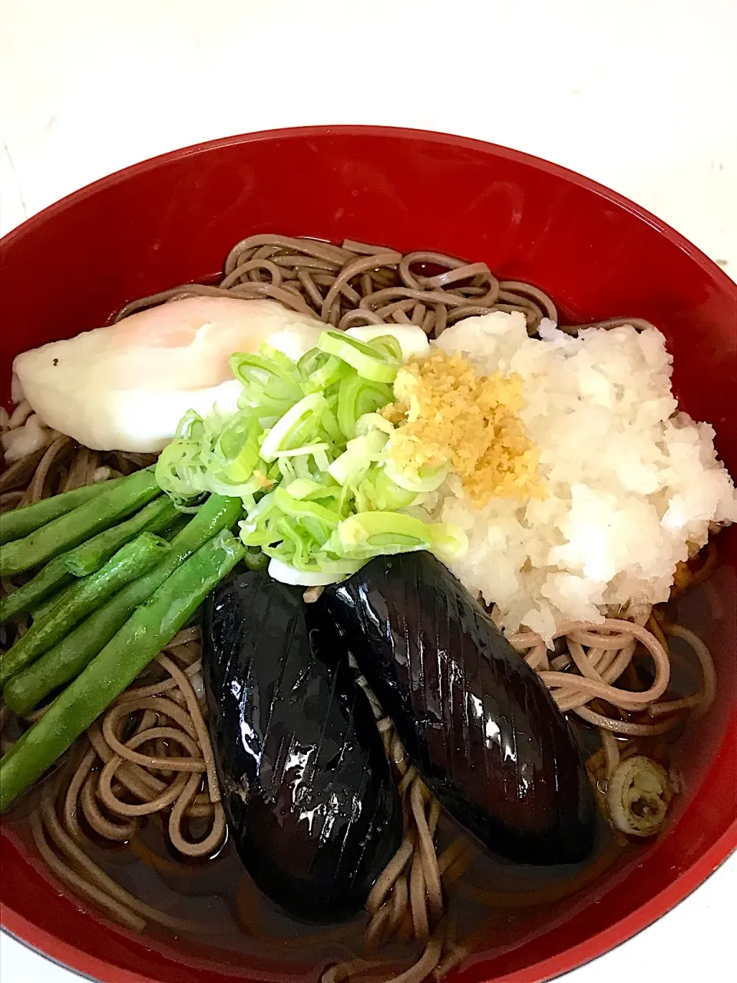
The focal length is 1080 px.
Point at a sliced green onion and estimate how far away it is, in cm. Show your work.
Location: (394, 537)
Endpoints: (332, 534), (467, 539)
Size in the image = √((467 - 332)² + (539 - 534)²) = 135 px
Physical size ≈ 3.1 cm
Distance = focal length · physical size / size in the image = 1080 · 3.1 / 135 = 24.8 cm
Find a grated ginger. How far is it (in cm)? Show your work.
Location: (464, 427)
Endpoints: (397, 374), (540, 490)
Size in the image = √((540 - 397)² + (490 - 374)²) = 184 px
Physical size ≈ 4.3 cm
Distance = focal length · physical size / size in the image = 1080 · 4.3 / 184 = 25.2 cm
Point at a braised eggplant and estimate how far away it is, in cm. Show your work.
Location: (297, 751)
Endpoints: (246, 574), (341, 916)
Size in the image = √((341 - 246)² + (916 - 574)²) = 355 px
Physical size ≈ 7.9 cm
Distance = focal length · physical size / size in the image = 1080 · 7.9 / 355 = 24.0 cm
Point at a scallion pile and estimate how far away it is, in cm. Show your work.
Location: (309, 463)
Endpoints: (189, 413), (451, 557)
Size in the image = √((451 - 189)² + (557 - 413)²) = 299 px
Physical size ≈ 7.1 cm
Distance = focal length · physical size / size in the image = 1080 · 7.1 / 299 = 25.6 cm
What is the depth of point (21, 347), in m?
0.286
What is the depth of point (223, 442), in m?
0.258
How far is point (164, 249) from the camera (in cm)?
30.3
